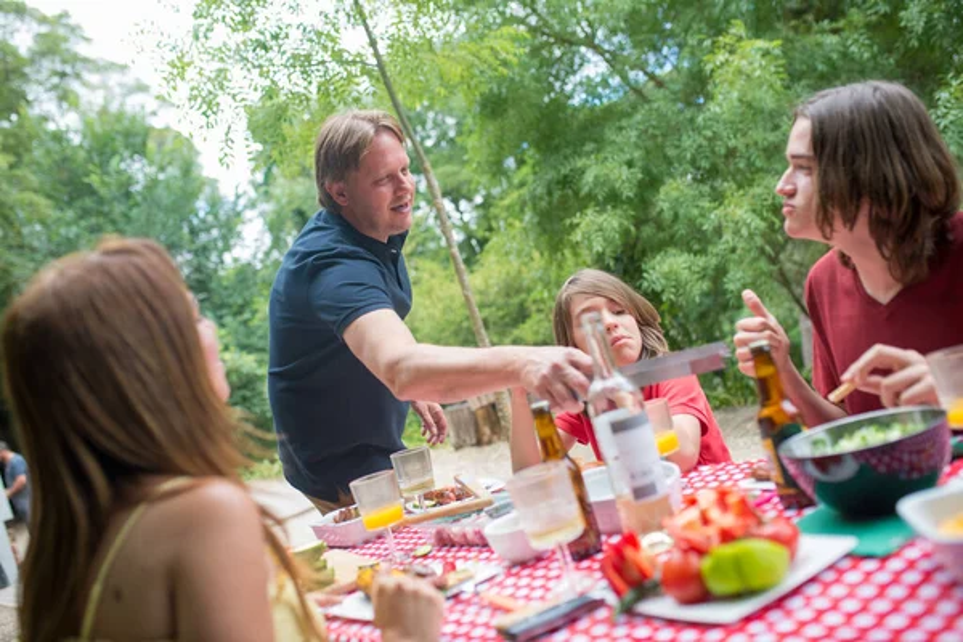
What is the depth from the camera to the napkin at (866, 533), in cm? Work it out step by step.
Edge pixels: (796, 522), (914, 537)
Physical span parallel to the image plane ≈ 17.5 cm
Span in the image = √((914 - 796)² + (537 - 522)²) = 119 px
Focal length ≈ 820 px
Distance from the camera = focal length · physical span / span in the image = 820 · 17.5 / 119 = 120.6 cm
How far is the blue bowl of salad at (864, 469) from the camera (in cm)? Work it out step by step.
Edge pixels: (787, 472), (949, 432)
Physical span parallel to the image plane ≈ 24.5 cm
Span in the image = √((949 - 787)² + (472 - 432)²) = 167 px
Distance from the camera = focal length · physical span / span in the image = 820 · 24.5 / 167 = 120.3 cm
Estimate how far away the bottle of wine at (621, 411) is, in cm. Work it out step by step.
Edge pixels: (588, 312), (653, 532)
Physical span parallel to the image plane ≈ 37.4 cm
Span in the image = √((653 - 588)² + (532 - 312)²) = 229 px
Distance from the camera = focal length · physical span / span in the image = 820 · 37.4 / 229 = 133.9 cm
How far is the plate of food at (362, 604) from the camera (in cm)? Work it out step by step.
Edge pixels: (327, 616), (503, 569)
Physical span parallel to the image plane ≈ 35.2 cm
Span in the image = √((503 - 327)² + (616 - 569)²) = 182 px
Distance from the camera = focal length · physical span / span in the image = 820 · 35.2 / 182 = 158.6 cm
